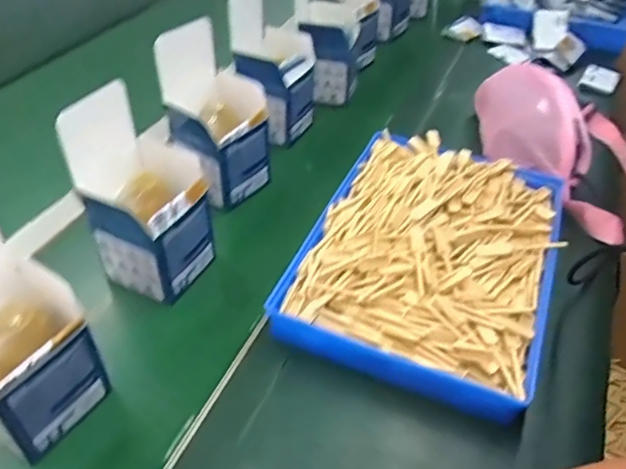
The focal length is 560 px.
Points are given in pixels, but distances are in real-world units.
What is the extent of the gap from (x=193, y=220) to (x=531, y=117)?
0.467 m

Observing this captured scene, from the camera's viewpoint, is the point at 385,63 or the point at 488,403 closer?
the point at 488,403

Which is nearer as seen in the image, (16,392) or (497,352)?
(16,392)

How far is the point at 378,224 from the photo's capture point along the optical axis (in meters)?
0.542

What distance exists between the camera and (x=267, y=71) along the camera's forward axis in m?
0.675

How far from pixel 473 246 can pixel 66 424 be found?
40.1cm

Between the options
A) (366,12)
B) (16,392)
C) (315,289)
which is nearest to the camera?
(16,392)

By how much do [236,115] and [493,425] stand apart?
424 millimetres

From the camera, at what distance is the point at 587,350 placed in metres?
0.505

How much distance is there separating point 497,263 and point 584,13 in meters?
0.714

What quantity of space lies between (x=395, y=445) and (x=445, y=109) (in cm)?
55.3

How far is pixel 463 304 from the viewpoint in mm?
500

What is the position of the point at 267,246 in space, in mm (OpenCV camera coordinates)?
(-61, 17, 744)

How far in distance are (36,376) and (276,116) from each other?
1.433 ft

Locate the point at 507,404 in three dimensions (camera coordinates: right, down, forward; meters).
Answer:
(0.152, 0.133, 0.432)

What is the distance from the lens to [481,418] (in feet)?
1.487

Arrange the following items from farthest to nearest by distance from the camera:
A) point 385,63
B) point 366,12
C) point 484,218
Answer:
point 385,63
point 366,12
point 484,218

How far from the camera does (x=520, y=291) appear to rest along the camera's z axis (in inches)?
20.55

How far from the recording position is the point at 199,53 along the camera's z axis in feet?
2.013

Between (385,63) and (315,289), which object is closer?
(315,289)

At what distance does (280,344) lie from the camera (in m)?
0.487

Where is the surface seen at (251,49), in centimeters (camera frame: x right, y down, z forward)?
(-7.6, -23.0, 69.5)

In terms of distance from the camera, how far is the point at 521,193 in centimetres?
61.8
